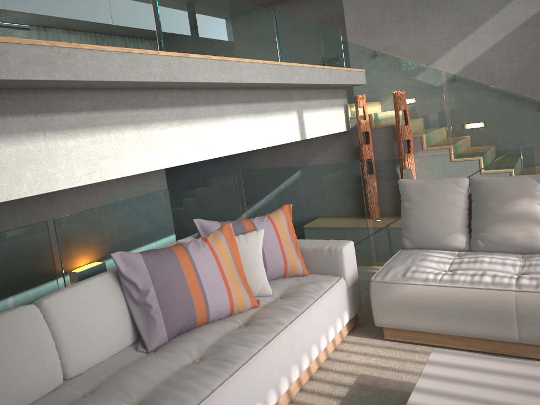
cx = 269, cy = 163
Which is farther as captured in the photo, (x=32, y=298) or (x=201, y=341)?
(x=32, y=298)

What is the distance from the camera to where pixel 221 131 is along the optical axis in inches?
155

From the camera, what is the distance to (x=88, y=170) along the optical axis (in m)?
2.82

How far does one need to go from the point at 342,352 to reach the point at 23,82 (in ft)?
7.54

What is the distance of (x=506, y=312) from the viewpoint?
2429 mm

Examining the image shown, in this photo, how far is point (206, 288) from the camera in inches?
95.6

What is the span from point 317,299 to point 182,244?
819 millimetres

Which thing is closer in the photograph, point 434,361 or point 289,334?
point 434,361

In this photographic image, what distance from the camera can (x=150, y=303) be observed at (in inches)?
91.8

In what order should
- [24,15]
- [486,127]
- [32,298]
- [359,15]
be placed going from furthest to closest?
[359,15]
[486,127]
[32,298]
[24,15]

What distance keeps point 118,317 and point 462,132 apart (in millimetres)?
4735

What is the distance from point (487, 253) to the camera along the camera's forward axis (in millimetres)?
3026

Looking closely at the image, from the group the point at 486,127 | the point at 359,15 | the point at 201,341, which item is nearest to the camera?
the point at 201,341

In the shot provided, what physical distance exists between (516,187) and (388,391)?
5.04 ft

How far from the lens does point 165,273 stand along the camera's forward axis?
2.38m

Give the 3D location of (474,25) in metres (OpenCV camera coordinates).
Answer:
(2.93, -1.97, 6.68)

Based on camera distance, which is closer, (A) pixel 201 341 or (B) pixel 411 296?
(A) pixel 201 341

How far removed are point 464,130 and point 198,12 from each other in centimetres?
367

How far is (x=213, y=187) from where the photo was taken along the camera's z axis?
460 cm

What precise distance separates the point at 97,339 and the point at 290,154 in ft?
16.2

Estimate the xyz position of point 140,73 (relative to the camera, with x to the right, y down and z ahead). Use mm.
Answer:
(-788, -550, 2836)

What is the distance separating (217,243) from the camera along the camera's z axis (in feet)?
8.53

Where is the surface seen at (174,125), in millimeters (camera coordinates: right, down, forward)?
(-713, -284, 3469)
